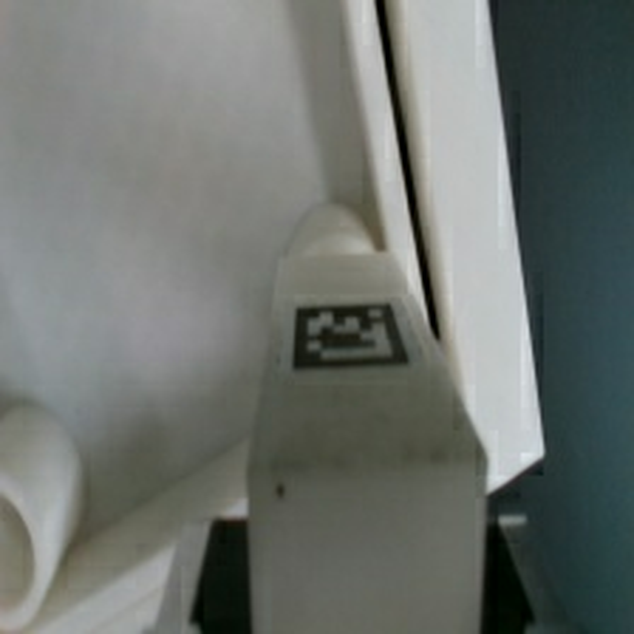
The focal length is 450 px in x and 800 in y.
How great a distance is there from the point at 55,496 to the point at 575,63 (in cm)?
18.8

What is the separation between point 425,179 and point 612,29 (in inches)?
2.90

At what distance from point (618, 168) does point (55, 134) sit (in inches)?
7.27

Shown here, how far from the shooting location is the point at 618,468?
171 millimetres

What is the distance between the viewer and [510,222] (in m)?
0.124

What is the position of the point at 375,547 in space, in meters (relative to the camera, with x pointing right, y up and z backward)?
(0.007, -0.018, -0.062)

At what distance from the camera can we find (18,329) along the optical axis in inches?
6.04

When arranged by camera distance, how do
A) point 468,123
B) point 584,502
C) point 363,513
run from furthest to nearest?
point 584,502 > point 468,123 > point 363,513

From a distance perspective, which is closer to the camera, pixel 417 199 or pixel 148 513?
pixel 417 199

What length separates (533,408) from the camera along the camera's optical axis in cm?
13.5

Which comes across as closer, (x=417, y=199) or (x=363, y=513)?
(x=363, y=513)

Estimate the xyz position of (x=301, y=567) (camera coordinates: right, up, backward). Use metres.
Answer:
(-0.003, -0.020, -0.062)

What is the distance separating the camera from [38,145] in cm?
14.3

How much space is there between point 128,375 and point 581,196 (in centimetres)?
15.9

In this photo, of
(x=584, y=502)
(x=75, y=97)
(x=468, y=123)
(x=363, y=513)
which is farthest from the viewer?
(x=584, y=502)

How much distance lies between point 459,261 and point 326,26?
0.057 m

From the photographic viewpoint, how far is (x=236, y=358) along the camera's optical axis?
0.156 meters

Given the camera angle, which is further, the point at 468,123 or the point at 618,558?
the point at 618,558

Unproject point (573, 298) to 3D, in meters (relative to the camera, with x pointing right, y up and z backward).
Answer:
(0.089, 0.003, -0.158)

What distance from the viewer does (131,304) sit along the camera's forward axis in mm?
153

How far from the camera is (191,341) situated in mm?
155

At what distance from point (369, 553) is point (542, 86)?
0.121 m

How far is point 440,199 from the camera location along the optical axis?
12.3 centimetres
